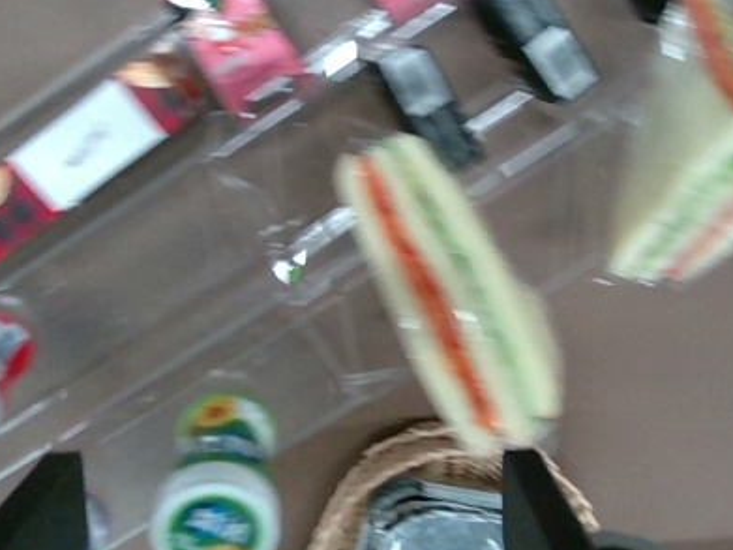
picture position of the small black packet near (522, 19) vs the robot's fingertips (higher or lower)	higher
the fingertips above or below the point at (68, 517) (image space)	above
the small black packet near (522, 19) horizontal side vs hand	right
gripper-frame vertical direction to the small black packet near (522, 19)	up
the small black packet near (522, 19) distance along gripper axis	8.7 in
